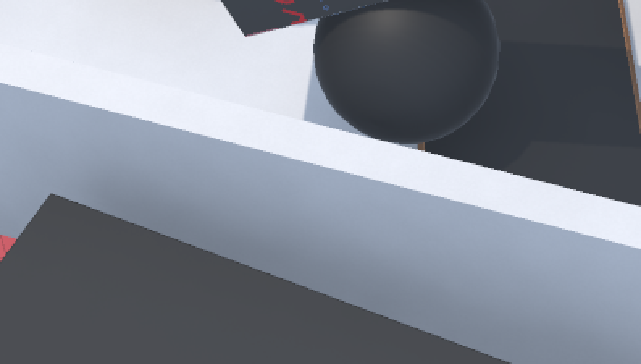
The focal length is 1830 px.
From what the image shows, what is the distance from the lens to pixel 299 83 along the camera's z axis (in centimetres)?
59.7

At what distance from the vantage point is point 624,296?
18.82 inches

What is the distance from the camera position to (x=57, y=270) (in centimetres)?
49.6

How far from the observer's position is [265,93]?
1.951 feet

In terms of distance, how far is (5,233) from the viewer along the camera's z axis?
0.566 meters

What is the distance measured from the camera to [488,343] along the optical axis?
51.8 centimetres

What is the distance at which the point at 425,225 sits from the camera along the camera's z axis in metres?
0.486

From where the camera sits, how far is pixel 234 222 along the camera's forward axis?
517 millimetres

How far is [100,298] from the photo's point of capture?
0.490m
